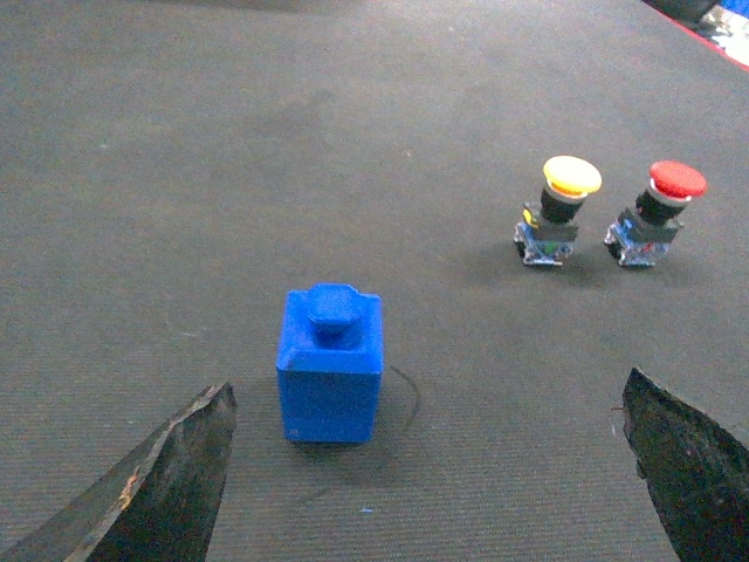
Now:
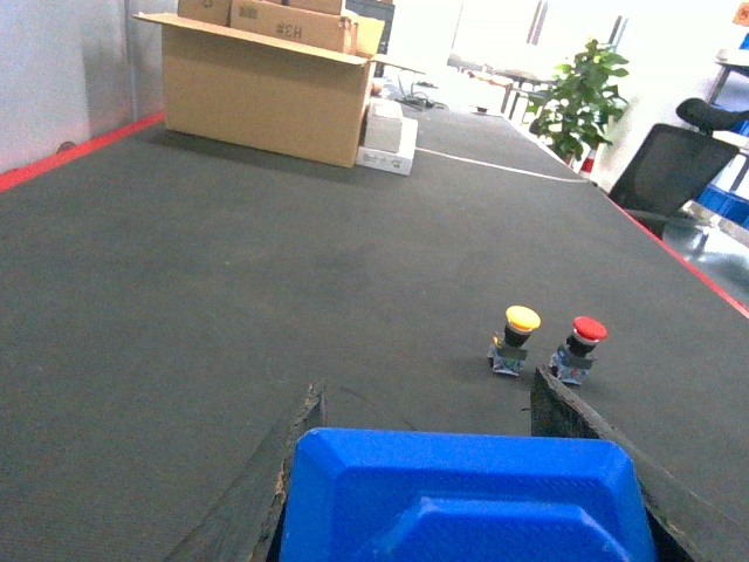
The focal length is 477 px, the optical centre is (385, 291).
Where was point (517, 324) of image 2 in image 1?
[564, 189]
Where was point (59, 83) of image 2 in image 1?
out of view
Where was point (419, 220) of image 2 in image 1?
[393, 51]
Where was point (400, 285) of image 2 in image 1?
[373, 146]
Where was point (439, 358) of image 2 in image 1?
[441, 255]
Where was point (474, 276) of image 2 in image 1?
[478, 121]
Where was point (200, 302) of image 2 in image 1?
[57, 215]
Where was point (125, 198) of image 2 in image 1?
out of view
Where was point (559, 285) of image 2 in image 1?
[597, 119]
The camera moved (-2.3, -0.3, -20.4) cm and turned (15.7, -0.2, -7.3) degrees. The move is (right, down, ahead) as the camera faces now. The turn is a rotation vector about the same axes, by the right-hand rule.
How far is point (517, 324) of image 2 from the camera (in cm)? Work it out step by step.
Same point in image 1: (564, 189)
Lens distortion: small
Corrected for the turn = (564, 189) rotated by (-15.7, 0.2, 7.3) degrees = (566, 344)
Disparity in x = 566 − 517 = 49 px
Pixels from centre = 566 − 385 = 181 px
Depth = (focal length × move right − pixels from centre × move ahead) ÷ disparity = (477 × (-2.3) − 181 × (-20.4)) ÷ 49 = (-1097.1 − (-3692.4)) ÷ 49 = 2595.3 ÷ 49 = 53.0 cm
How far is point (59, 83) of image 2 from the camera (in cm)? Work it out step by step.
Same point in image 1: out of view, so can't triangulate
Estimated depth ≈ 86.9 cm
